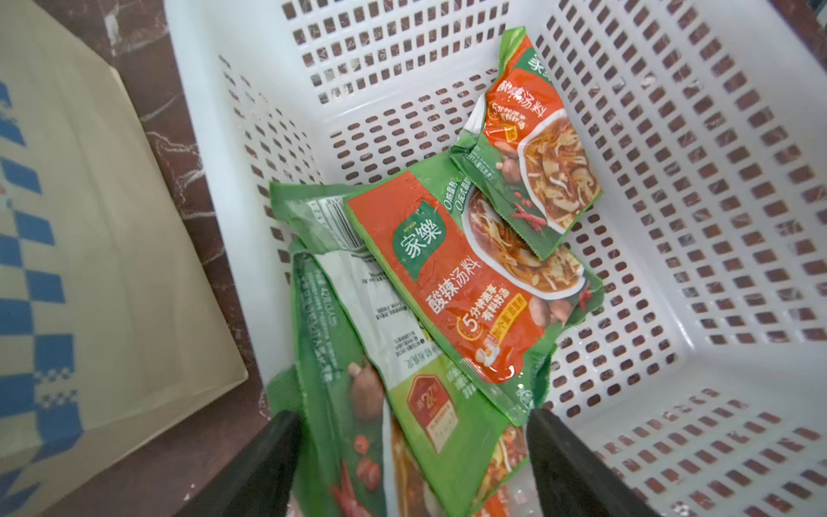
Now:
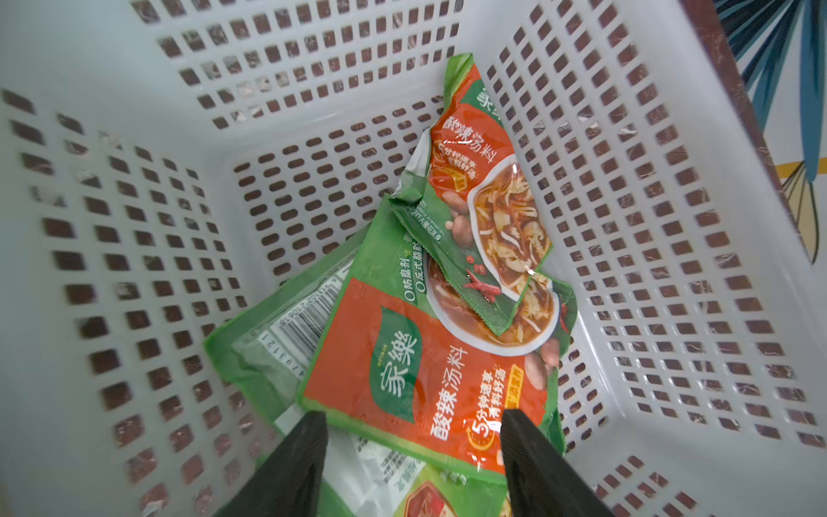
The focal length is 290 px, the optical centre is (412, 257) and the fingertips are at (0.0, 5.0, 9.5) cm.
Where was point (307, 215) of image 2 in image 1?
[384, 168]
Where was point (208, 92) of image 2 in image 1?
[318, 72]
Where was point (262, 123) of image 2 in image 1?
[352, 97]
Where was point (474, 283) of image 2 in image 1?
[520, 213]
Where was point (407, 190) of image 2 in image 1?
[464, 139]
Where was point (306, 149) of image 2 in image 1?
[383, 118]
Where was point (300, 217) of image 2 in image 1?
[378, 169]
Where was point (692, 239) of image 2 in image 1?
[773, 179]
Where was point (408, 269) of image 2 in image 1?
[453, 189]
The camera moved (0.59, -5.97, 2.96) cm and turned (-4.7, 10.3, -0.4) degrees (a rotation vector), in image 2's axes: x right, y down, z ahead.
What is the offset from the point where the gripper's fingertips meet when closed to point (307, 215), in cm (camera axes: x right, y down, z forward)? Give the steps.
In image 1: (384, 168)
Lens distortion: small
With the camera's turn undone = (384, 168) rotated by (4.7, -10.3, 0.4) degrees = (329, 137)
Parallax in y = 137 − 215 = -78 px
Pixels from centre = 137 − 257 = -120 px
Depth = (focal length × move down − pixels from centre × move ahead) ÷ parallax = (290 × (-5.97) − (-120) × 2.96) ÷ (-78) = (-1731.3 − (-355.2)) ÷ (-78) = -1376.1 ÷ (-78) = 17.6 cm
Right of the camera ≈ -6.5 cm
Down from the camera ≈ -2.4 cm
From the fingertips = (right, down, depth) − fingertips = (-6.5, -2.4, 17.6) − (0.0, 5.0, 9.5) = (-6.5, -7.4, 8.1) cm
Between the fingers? no
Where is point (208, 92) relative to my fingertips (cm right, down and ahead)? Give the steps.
In image 1: (318, 72)
Lens distortion: small, but non-square pixels can throw off triangulation
Estimated depth ≈ 15.2 cm
Right of the camera ≈ -10.8 cm
Down from the camera ≈ -8.1 cm
From the fingertips = (right, down, depth) − fingertips = (-10.8, -8.1, 15.2) − (0.0, 5.0, 9.5) = (-10.8, -13.1, 5.7) cm
Between the fingers? no
